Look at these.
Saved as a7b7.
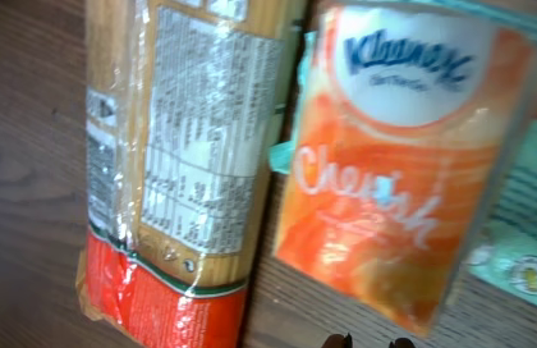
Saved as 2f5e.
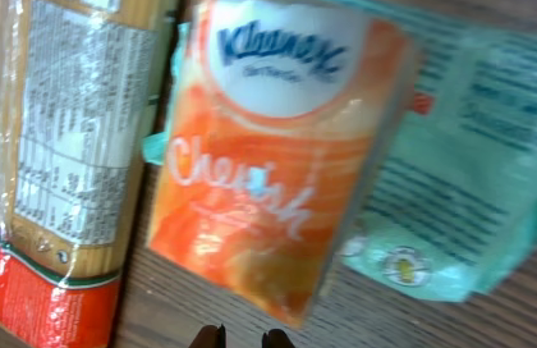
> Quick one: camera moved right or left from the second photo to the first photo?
left
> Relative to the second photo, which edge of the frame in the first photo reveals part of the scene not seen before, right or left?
left
